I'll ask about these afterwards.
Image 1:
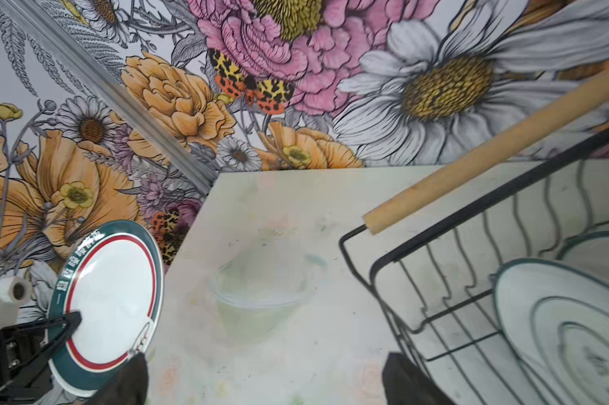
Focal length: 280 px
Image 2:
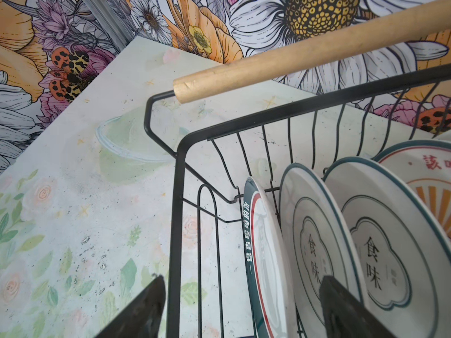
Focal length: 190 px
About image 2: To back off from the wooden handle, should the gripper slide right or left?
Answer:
Left
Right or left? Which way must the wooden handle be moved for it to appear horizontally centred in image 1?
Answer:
Left
